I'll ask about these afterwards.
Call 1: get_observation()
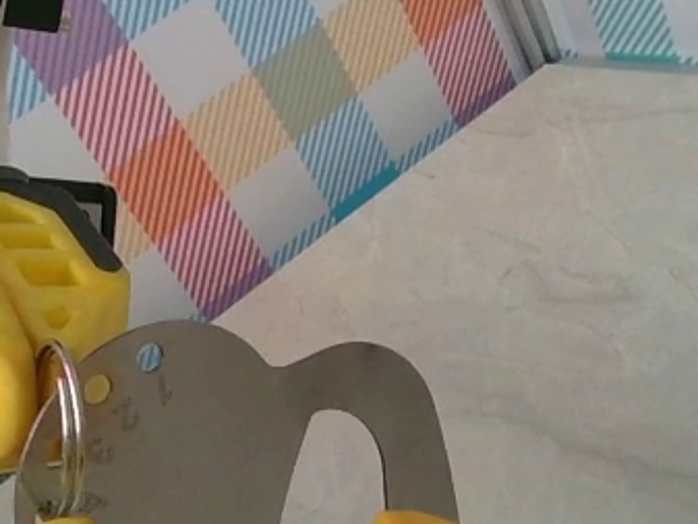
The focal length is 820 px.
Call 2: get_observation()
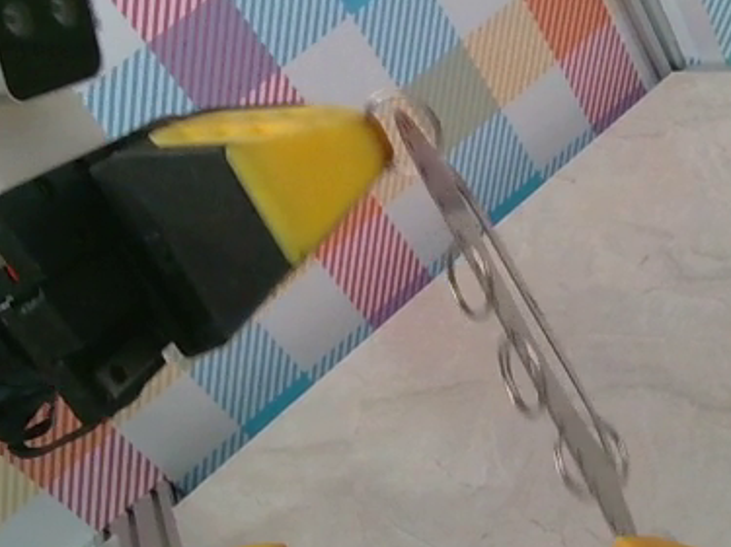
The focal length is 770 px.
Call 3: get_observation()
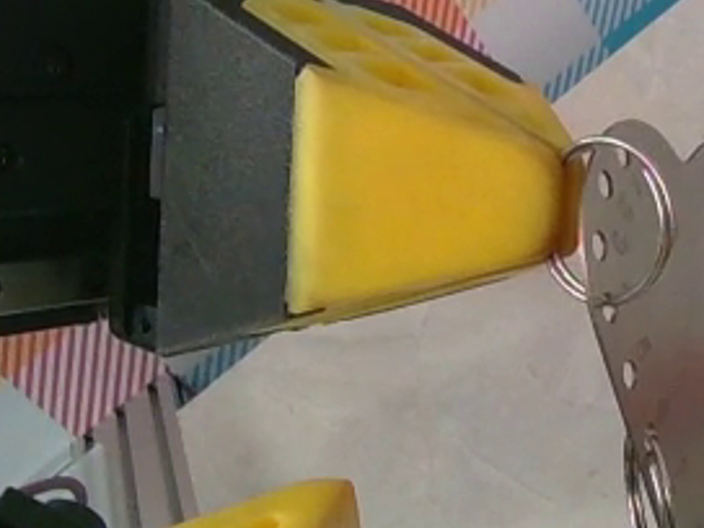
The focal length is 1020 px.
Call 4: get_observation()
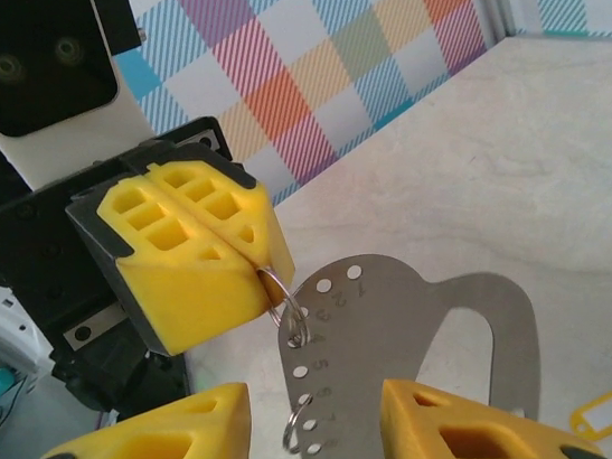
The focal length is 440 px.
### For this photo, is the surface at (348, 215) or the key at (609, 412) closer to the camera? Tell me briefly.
Should be the key at (609, 412).

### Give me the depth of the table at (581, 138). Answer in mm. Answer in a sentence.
It's 492 millimetres away.

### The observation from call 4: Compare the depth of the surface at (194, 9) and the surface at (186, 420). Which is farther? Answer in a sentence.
The surface at (194, 9) lies farther out.

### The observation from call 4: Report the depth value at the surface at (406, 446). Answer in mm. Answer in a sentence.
Its depth is about 68 millimetres.

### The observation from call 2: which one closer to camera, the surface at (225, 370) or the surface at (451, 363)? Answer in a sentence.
I'd say the surface at (451, 363).

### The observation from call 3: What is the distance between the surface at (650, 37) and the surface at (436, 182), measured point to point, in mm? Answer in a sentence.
I get 664 millimetres.

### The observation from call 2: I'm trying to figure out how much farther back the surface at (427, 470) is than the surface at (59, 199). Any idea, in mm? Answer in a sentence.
My estimate is 352 millimetres.

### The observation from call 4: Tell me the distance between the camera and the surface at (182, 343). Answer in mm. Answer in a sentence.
The camera is 123 millimetres from the surface at (182, 343).

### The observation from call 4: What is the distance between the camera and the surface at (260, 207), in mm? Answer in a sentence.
The camera is 131 millimetres from the surface at (260, 207).

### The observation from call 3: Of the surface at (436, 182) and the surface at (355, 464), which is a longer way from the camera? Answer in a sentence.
That would be the surface at (355, 464).

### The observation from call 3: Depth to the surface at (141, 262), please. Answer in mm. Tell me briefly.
Looks like 182 millimetres.

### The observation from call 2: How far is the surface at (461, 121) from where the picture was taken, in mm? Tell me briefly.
825 millimetres.

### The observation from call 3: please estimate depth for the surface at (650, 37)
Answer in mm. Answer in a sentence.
It's about 744 millimetres away.

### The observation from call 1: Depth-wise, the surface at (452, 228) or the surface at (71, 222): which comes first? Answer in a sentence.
The surface at (71, 222) is closest.

